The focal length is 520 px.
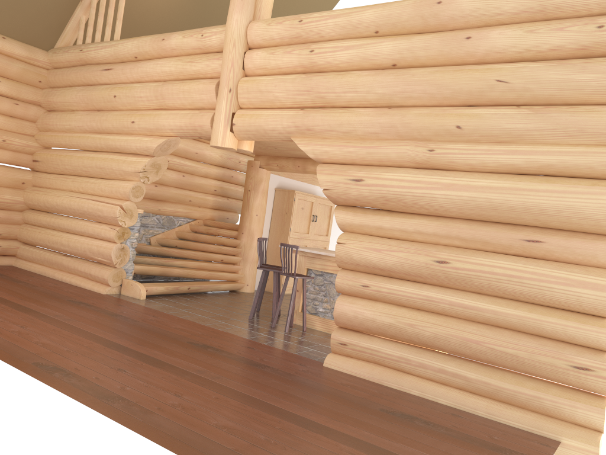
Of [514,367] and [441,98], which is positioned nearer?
[514,367]

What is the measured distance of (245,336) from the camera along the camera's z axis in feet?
23.9

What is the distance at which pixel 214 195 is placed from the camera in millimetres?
12503

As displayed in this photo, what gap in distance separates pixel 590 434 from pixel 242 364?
3.48 metres

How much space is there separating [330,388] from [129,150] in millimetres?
5637

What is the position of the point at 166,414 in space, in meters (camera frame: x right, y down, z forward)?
(-1.08, 1.47, 4.14)

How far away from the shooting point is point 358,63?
661 cm

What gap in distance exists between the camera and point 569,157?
16.6 ft

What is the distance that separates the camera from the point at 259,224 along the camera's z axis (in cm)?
1169

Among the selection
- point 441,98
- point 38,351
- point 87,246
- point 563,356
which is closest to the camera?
point 563,356

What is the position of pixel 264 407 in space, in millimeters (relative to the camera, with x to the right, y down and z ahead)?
(-341, 1579, 4612)

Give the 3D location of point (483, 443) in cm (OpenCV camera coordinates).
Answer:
(155, 185, 450)

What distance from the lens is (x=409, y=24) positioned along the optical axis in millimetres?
6222

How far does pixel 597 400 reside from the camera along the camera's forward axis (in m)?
4.81

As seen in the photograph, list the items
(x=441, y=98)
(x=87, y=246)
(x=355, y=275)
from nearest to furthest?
(x=441, y=98) < (x=355, y=275) < (x=87, y=246)

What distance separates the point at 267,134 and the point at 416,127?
2.23 metres

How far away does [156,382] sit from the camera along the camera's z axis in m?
4.86

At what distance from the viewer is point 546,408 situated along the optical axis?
16.4 feet

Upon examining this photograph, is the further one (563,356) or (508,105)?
(508,105)

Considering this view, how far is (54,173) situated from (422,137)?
7765 mm

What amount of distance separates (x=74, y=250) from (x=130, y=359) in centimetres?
480

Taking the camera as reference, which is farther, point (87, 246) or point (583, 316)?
point (87, 246)

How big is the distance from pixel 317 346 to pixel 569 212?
3738 millimetres
